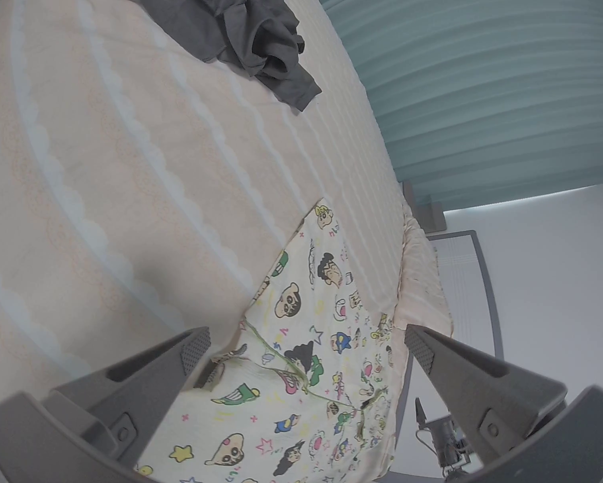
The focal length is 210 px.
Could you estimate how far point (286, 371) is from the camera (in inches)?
9.15

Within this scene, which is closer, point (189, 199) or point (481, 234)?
point (189, 199)

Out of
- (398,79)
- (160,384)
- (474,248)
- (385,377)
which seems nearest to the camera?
(160,384)

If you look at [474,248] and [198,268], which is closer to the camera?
[198,268]

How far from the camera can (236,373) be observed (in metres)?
0.17

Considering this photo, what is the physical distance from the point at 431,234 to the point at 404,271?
2.669ft

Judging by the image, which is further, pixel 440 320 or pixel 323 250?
pixel 440 320

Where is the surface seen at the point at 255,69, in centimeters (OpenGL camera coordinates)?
(-6.4, 23.2, -22.3)

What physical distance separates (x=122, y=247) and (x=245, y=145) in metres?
0.17

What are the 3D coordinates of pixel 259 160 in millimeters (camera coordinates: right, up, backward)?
(-54, 102, -248)

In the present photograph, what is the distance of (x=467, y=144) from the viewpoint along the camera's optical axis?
3.632 feet

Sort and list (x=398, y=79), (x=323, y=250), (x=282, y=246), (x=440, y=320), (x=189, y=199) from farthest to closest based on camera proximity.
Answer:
1. (x=398, y=79)
2. (x=440, y=320)
3. (x=323, y=250)
4. (x=282, y=246)
5. (x=189, y=199)

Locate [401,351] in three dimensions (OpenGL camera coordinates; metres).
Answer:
(0.416, -0.470, -0.763)

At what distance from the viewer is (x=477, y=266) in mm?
1016

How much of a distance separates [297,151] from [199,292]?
0.26 meters

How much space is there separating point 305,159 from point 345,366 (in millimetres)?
379

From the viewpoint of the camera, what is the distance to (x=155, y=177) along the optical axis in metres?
0.15

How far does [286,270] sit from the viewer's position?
26.0cm

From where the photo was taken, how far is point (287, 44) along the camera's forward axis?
0.669 ft

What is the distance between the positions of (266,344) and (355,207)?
1.264 feet

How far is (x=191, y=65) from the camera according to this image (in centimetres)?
17.0

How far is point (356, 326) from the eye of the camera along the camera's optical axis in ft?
1.31

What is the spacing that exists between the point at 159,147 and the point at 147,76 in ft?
0.26
